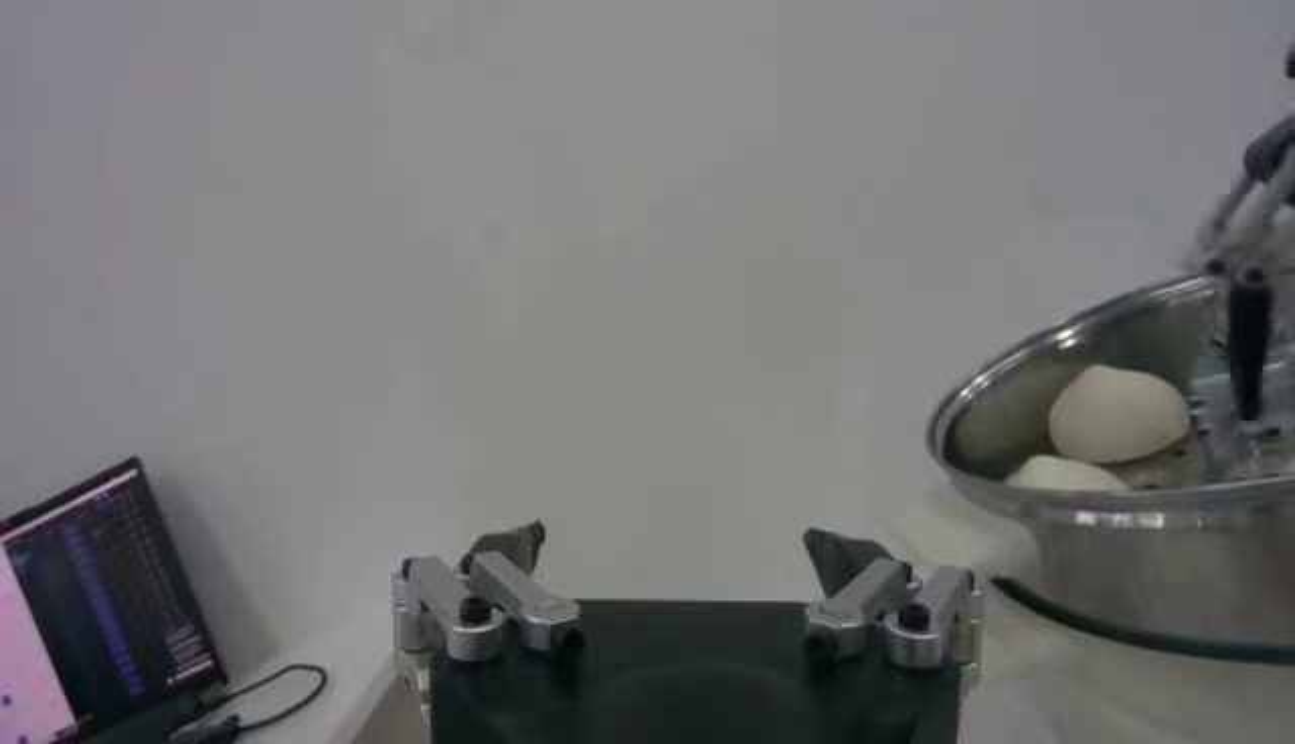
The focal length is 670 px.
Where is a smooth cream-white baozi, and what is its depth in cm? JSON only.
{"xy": [1117, 417], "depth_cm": 41.5}
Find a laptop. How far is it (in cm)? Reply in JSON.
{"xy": [110, 662], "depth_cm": 68.5}
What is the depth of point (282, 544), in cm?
70.5
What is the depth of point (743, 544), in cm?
69.1
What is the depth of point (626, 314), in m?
0.66
